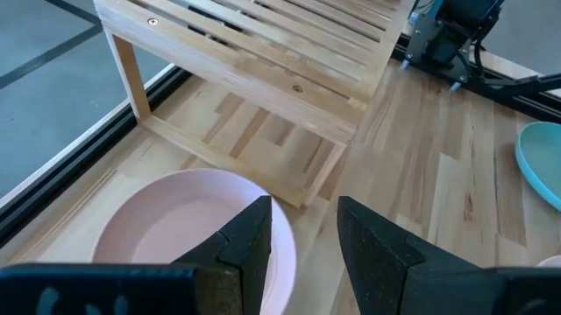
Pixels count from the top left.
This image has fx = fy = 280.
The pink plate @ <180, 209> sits 0.26 meters from the gripper's fingertips.
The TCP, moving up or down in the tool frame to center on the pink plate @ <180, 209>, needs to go 0.11 meters down.
